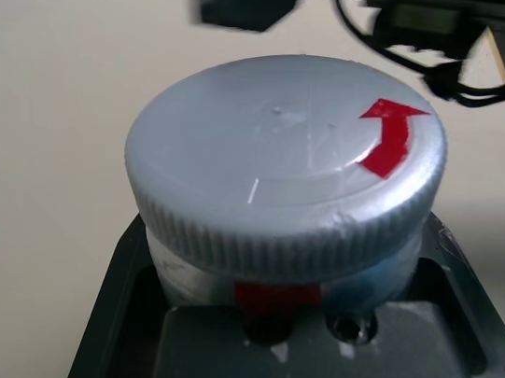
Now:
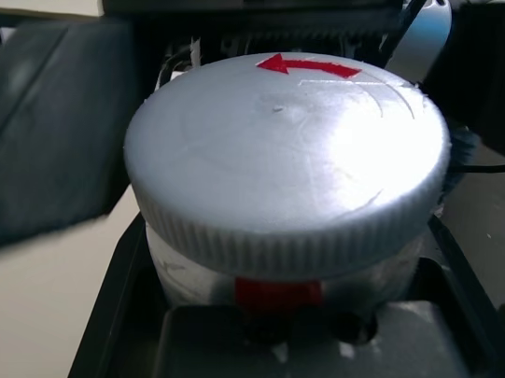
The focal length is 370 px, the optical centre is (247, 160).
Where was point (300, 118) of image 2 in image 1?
moved
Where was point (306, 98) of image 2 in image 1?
moved
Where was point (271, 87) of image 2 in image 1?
moved
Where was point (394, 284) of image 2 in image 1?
on the gripper
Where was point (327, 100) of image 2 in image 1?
moved
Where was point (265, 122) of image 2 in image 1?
moved
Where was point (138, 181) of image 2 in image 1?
on the gripper
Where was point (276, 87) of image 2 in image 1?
moved
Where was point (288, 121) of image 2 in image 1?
moved
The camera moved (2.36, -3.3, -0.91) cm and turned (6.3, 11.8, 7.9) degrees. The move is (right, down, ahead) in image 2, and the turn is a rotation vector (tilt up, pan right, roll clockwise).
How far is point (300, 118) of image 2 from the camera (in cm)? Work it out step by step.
Match in image 1: it moved, so can't triangulate
Depth by eye ≈ 7.3 cm
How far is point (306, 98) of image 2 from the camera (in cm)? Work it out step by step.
Match in image 1: it moved, so can't triangulate
Depth by eye ≈ 7.7 cm
